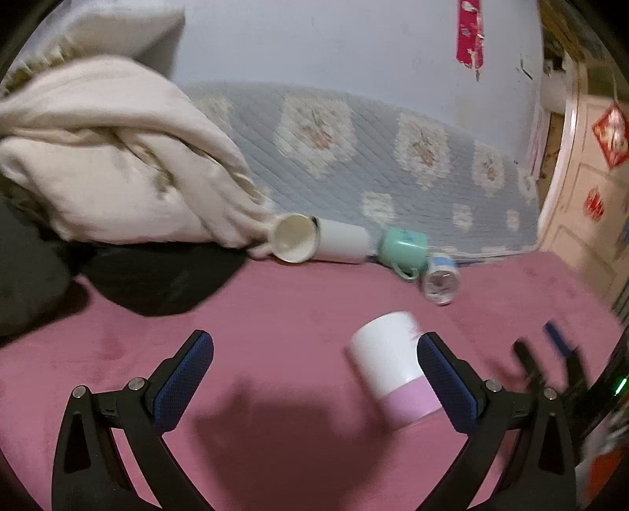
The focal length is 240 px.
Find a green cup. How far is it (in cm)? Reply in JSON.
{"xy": [403, 250], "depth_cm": 45.1}
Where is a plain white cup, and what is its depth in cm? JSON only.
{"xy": [341, 242], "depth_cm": 42.8}
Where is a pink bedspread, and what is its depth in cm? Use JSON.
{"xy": [278, 428], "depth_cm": 17.4}
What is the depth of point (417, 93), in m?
0.540
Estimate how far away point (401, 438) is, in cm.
17.7
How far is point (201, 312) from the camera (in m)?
0.279
